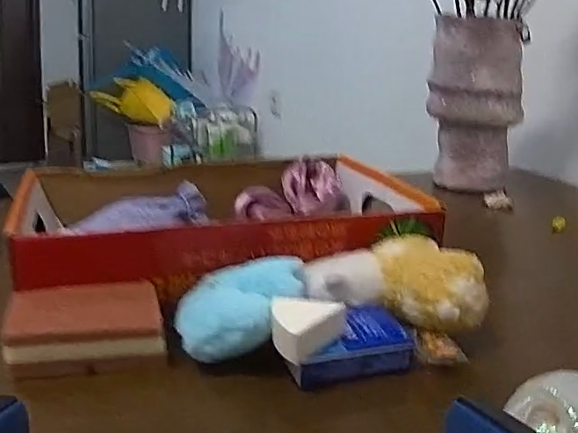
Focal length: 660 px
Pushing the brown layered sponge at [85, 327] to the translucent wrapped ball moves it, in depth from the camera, closer
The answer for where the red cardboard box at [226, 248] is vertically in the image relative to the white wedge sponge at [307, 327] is up.
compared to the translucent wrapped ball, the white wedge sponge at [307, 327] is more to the left in this shot.
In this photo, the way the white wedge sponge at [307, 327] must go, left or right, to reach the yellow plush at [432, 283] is right.
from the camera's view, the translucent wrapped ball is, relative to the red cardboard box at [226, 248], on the right.
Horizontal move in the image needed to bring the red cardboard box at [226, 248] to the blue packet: right.
